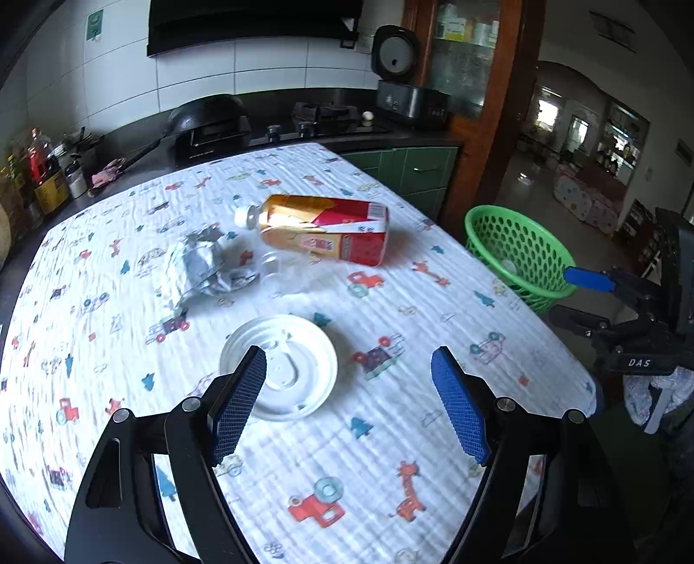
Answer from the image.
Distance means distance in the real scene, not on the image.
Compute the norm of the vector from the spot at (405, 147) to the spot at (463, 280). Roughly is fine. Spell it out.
seventy-four centimetres
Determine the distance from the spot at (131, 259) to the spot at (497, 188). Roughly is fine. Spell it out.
one hundred fifty centimetres
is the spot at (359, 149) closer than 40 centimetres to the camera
no
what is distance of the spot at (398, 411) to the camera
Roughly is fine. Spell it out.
twenty centimetres
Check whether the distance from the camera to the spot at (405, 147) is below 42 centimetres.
no
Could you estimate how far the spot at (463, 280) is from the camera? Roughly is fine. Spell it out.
thirty-one centimetres
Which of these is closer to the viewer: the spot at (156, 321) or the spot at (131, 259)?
the spot at (156, 321)
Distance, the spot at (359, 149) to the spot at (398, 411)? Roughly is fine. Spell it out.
seventy-nine centimetres
